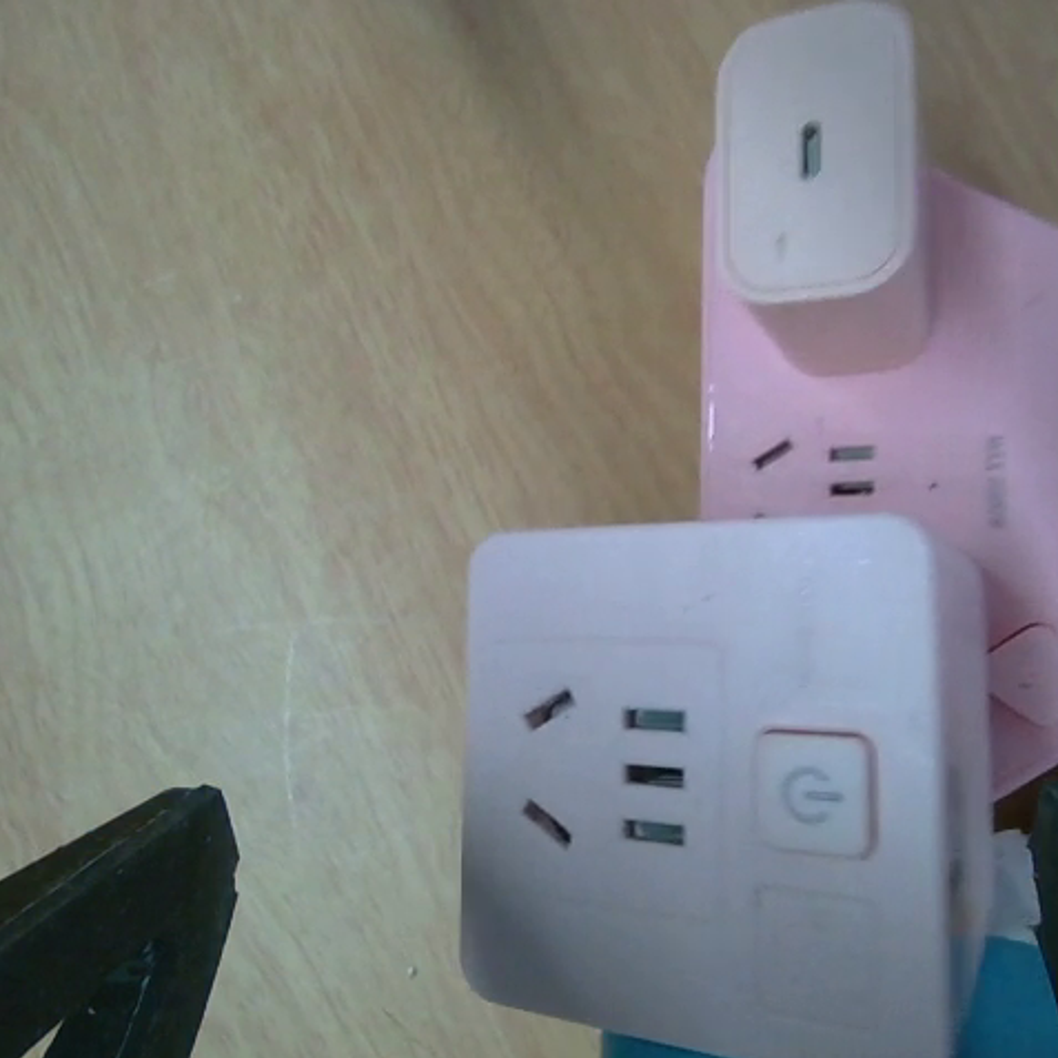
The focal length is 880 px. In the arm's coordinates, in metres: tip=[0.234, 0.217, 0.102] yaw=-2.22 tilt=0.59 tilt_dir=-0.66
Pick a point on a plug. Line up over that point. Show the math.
Plug: pixel (819, 249)
Spot straight below the gripper: (629, 828)
Offset right in the picture ≈ 0.026 m
Offset up in the picture ≈ 0.073 m
Picture right, in the arm's axes = (cos(yaw), sin(yaw)) = (cos(-2.22), sin(-2.22)) = (-0.605, -0.797)
Picture up, in the arm's axes = (-sin(yaw), cos(yaw)) = (0.797, -0.605)
Move = offset right × picture right + offset up × picture up = 0.026 × (-0.605, -0.797) + 0.073 × (0.797, -0.605) = (0.042, -0.065) m
New position = tip + move = (0.234, 0.217) + (0.042, -0.065) = (0.276, 0.152) m
Length of the move = √(0.042² + (-0.065)²) = 0.077 m
Already lined up (within 0.02 m)? 0.077 ≥ 0.02, so no
